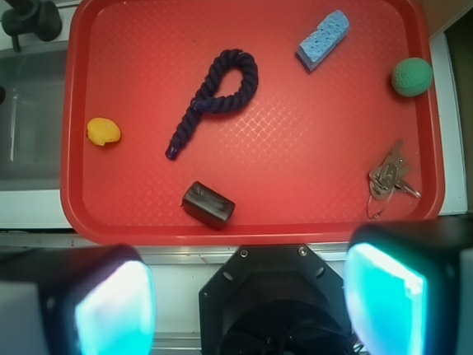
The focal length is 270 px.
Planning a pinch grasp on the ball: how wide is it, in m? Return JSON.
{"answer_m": 0.040}
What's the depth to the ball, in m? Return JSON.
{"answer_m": 0.274}
